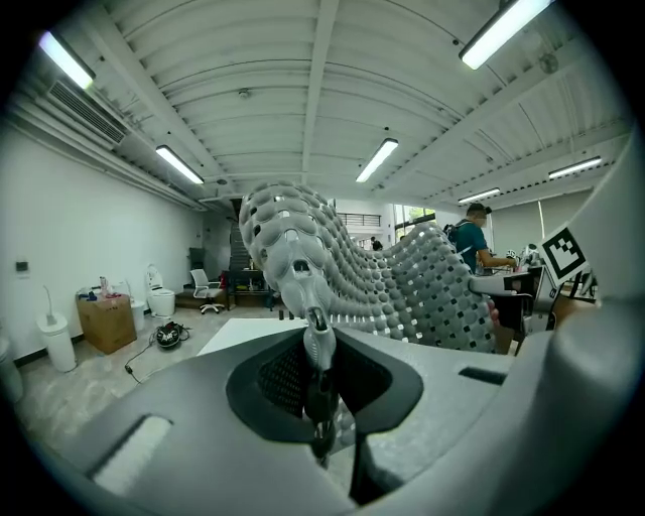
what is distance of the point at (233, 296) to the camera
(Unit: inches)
127.0
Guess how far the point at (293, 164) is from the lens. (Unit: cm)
259.7
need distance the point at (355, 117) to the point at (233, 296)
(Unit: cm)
406.3
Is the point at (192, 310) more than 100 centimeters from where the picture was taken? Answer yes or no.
yes
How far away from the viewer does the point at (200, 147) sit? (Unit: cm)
163.1
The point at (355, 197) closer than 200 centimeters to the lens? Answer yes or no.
no
